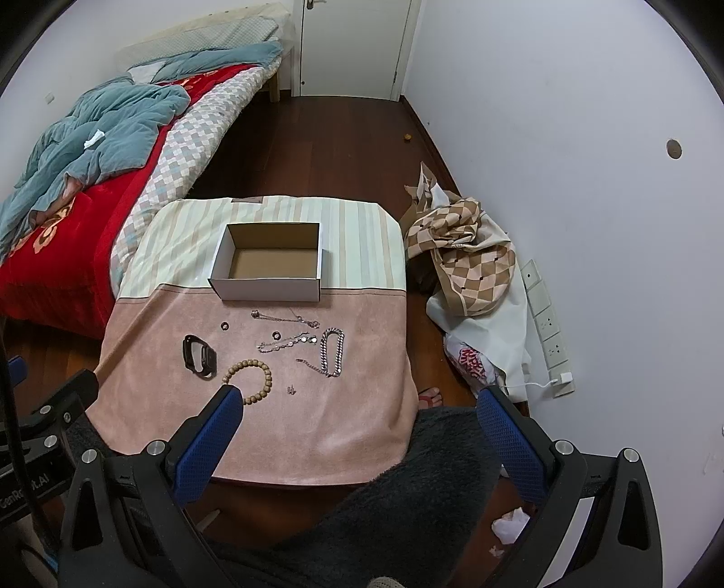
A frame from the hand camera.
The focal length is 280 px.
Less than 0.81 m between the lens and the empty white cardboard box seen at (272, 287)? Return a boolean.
true
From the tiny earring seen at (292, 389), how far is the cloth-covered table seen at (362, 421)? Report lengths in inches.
I get 4.4 in.
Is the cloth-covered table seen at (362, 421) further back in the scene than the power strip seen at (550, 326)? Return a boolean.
false
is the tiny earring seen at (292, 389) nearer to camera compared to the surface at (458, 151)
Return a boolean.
true
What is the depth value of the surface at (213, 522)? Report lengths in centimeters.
About 56.2 cm.
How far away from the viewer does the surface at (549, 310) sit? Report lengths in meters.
0.703 m or so.
